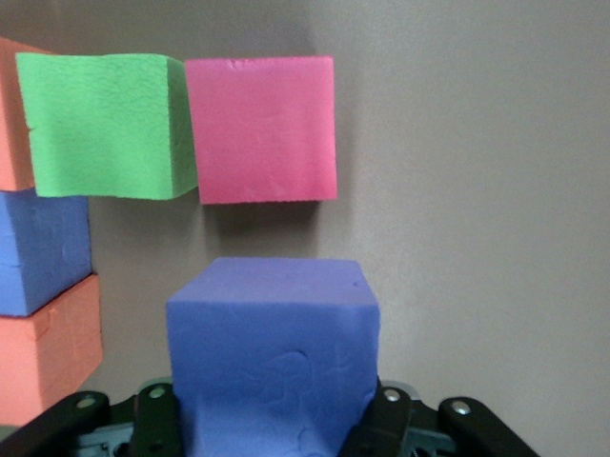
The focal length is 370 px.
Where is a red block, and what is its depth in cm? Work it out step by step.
Pixel: (262, 129)
Opposite edges: (259, 58), (263, 202)
Apparent size = sqrt((263 - 259)**2 + (202 - 58)**2) = 144 px
Real size ~ 5.7 cm
Distance from the camera = focal length * real size / apparent size = 370 * 5.7 / 144 = 14.6 cm
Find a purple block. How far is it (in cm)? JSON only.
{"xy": [274, 358], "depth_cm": 10.2}
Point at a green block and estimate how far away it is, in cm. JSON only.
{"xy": [105, 125], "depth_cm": 15.0}
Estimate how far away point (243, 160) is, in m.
0.154
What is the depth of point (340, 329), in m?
0.100
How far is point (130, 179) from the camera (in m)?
0.156
